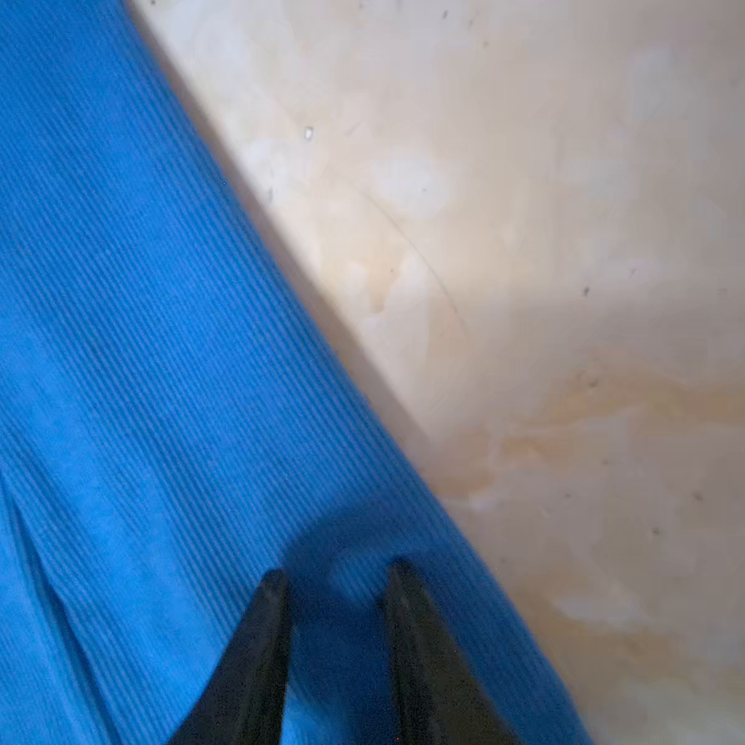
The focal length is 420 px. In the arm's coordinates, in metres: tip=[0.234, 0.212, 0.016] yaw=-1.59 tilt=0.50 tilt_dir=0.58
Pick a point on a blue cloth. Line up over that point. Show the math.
Blue cloth: at (37, 358)
Where the gripper would land: (331, 602)
Offset right in the image ≈ -0.075 m
Offset up in the image ≈ 0.051 m
Image right, in the arm's axes = (cos(yaw), sin(yaw)) = (cos(-1.59), sin(-1.59)) = (-0.019, -1.000)
Image up, in the arm's axes = (-sin(yaw), cos(yaw)) = (1.000, -0.019)
Move = offset right × image right + offset up × image up = -0.075 × (-0.019, -1.000) + 0.051 × (1.000, -0.019) = (0.052, 0.074) m
Goal = tip + move = (0.234, 0.212) + (0.052, 0.074) = (0.286, 0.286) m
Distance to move = √(0.052² + 0.074²) = 0.090 m
Already lined up (within 0.02 m)? 0.090 ≥ 0.02, so no
